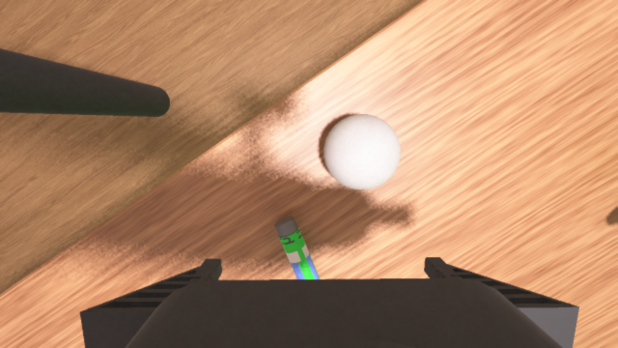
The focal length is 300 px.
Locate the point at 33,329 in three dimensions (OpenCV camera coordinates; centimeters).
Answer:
(-25.0, 14.1, 27.0)

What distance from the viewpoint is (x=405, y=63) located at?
0.789ft

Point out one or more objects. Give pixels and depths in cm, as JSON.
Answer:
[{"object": "marker", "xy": [295, 248], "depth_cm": 24.6}, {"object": "ball", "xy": [362, 152], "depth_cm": 19.6}]

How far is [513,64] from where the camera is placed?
0.243m

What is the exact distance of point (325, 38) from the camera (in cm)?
87.7

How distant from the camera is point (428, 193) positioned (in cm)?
26.0

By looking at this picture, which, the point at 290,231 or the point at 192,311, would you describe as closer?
the point at 192,311

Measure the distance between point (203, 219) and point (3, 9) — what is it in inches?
42.59

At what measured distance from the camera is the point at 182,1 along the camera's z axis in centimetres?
84.6

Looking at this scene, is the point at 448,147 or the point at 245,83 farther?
the point at 245,83

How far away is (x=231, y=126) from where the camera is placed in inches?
35.90

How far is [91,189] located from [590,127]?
1148 millimetres

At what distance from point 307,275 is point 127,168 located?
0.883 metres

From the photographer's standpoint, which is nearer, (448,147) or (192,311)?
(192,311)

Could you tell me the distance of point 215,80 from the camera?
2.911 feet

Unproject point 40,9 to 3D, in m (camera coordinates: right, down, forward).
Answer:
(-0.757, -0.464, 0.837)

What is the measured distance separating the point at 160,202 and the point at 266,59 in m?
0.726

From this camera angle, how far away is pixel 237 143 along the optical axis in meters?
0.247
